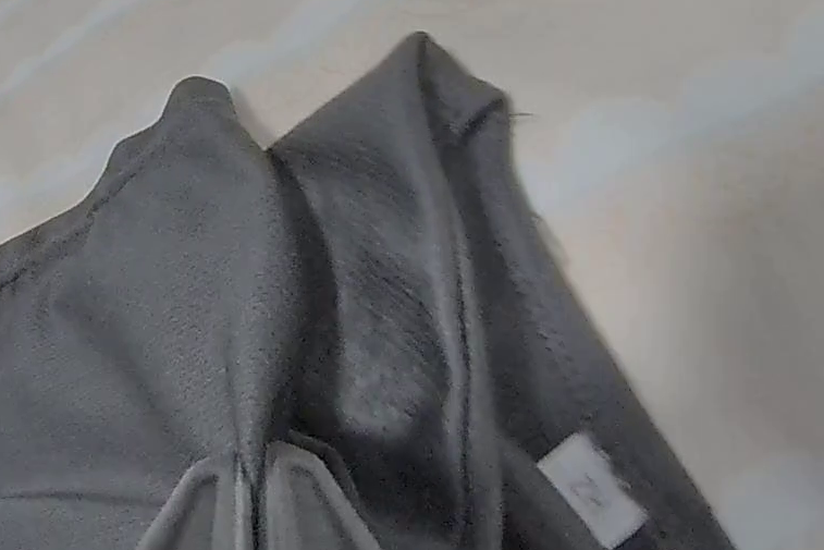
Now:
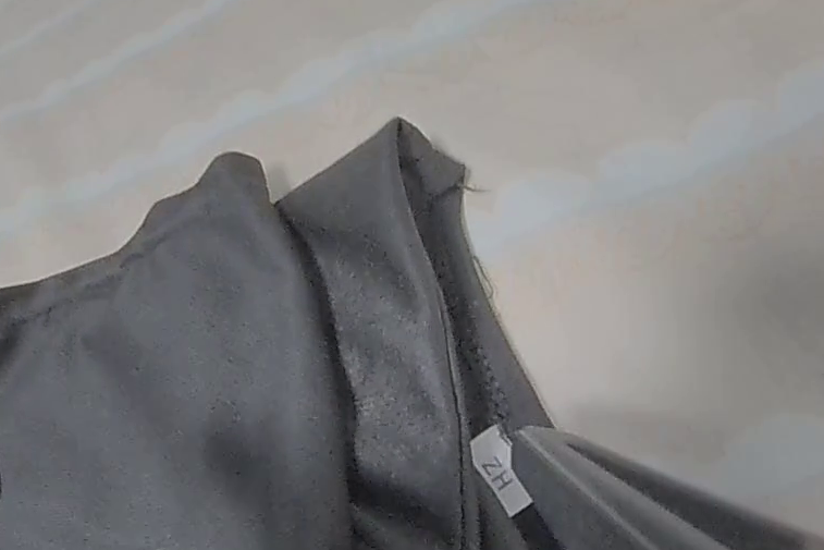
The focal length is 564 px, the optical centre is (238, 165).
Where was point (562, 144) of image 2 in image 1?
[631, 65]
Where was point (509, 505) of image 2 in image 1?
[604, 531]
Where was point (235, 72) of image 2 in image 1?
[221, 21]
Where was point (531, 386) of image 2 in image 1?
[623, 376]
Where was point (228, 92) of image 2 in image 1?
[214, 44]
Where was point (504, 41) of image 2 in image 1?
out of view
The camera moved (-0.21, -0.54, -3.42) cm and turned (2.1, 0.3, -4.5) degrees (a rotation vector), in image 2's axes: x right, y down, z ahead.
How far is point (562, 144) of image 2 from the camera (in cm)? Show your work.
Same point in image 1: (631, 65)
Lens distortion: too large to triangulate
Depth ≈ 14.5 cm
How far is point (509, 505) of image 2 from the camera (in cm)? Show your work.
Same point in image 1: (604, 531)
Lens distortion: too large to triangulate
Depth ≈ 10.9 cm
